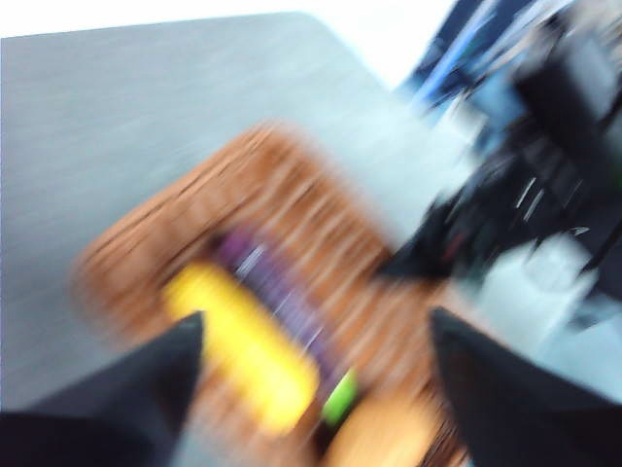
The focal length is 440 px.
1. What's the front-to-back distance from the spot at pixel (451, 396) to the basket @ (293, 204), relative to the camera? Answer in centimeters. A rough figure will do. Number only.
39
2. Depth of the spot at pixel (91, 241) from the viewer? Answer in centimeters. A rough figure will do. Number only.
49
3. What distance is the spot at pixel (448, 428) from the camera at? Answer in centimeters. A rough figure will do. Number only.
43
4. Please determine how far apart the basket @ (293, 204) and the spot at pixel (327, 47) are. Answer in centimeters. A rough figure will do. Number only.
54
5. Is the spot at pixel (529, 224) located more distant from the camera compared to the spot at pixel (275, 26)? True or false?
false
